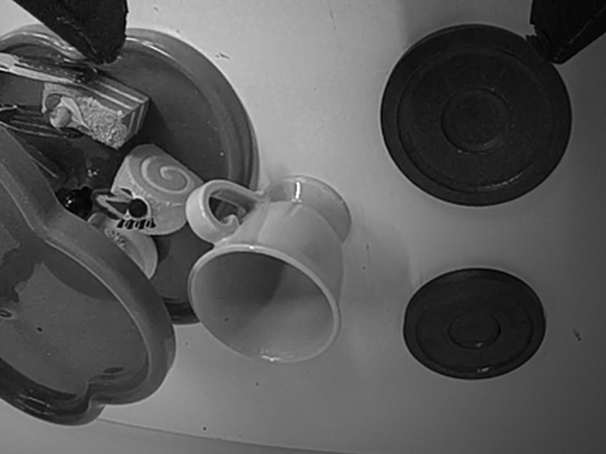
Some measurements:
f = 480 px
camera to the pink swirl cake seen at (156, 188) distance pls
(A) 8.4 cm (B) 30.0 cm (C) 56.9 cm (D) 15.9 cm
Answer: B
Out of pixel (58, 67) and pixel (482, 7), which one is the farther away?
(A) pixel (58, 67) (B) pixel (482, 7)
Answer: A
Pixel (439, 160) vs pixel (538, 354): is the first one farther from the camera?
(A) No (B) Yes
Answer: A
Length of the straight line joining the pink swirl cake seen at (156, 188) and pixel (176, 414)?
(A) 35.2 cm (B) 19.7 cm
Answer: A
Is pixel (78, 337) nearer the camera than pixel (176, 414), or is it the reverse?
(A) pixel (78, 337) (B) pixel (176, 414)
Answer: A
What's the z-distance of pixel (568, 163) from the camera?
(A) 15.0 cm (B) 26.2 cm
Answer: B
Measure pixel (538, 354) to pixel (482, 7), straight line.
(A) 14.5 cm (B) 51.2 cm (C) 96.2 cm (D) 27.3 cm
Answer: D
